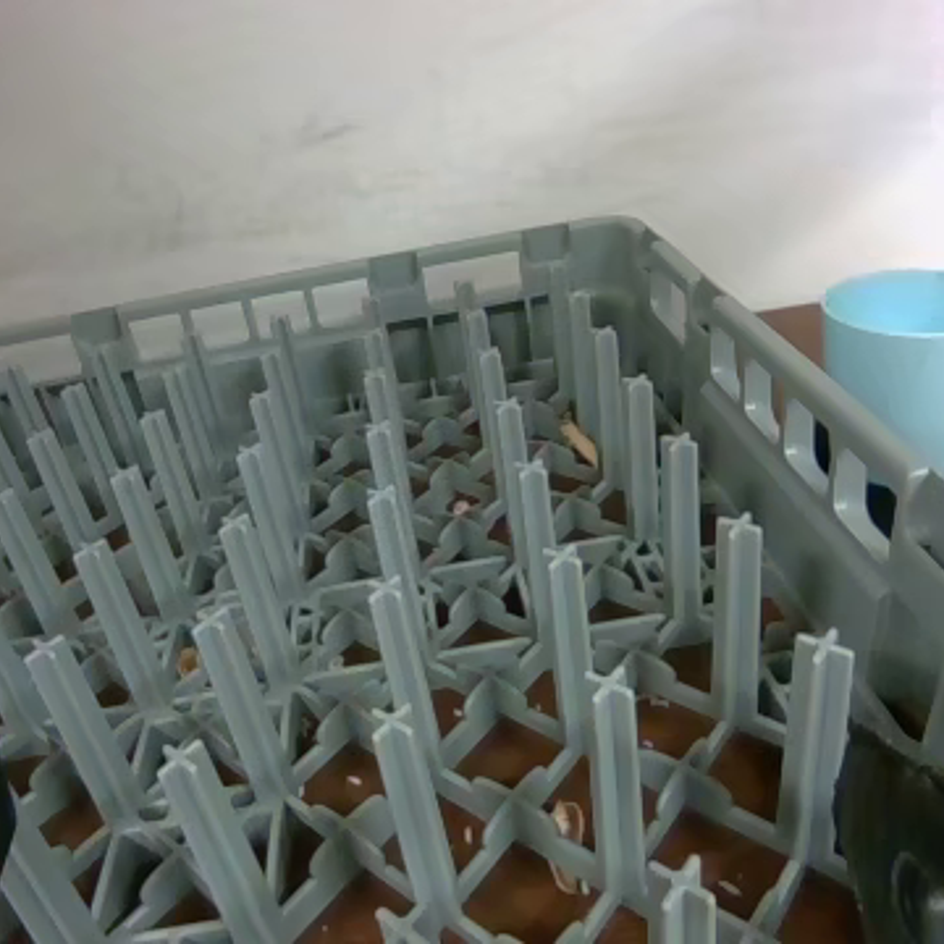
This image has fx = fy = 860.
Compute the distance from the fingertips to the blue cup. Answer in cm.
34.4 centimetres.
